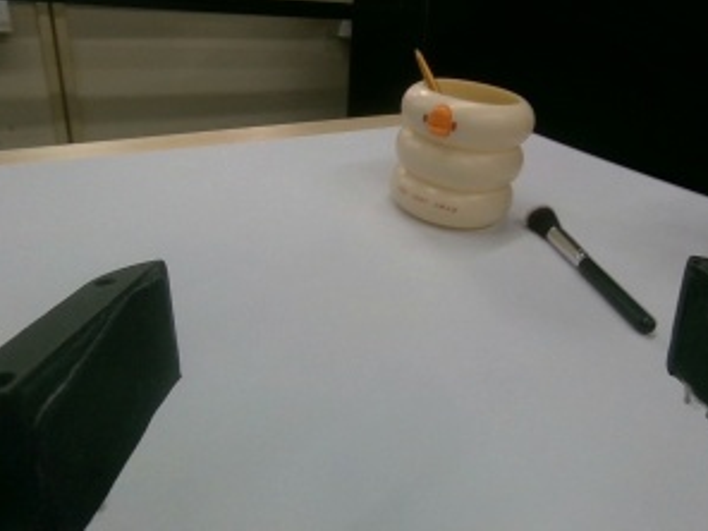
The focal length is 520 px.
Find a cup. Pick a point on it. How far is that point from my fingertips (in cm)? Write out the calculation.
Where the fingertips would meet: pixel (415, 279), depth ≈ 11.4 cm
Cup: pixel (467, 120), depth ≈ 36.3 cm
Ahead = object depth - fingertip depth = 36.3 - 11.4 = 24.9 cm
Right of the fingertips ≈ 5.8 cm
Down from the fingertips ≈ -9.4 cm
Straight-line distance = √(ahead² + right² + down²) = √(24.9² + 5.8² + (-9.4)²) = 27.2 cm
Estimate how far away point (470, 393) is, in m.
0.253
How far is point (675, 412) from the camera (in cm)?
25.9
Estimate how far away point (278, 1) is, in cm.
127.2
